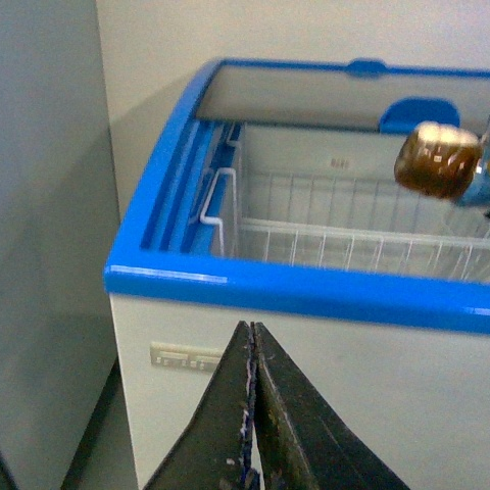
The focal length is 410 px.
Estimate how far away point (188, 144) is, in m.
0.42
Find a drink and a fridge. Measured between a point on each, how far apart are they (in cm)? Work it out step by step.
Drink: at (437, 159), depth ≈ 30.9 cm
Fridge: at (314, 291), depth ≈ 26.0 cm
Gap across the image ≈ 14.3 cm
Depth gap = 30.9 - 26.0 = 4.9 cm
Total distance = √(gap across the image² + depth gap²) = √(14.3² + 4.9²) = 15.1 cm
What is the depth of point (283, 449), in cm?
7.0
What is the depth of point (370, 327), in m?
0.27
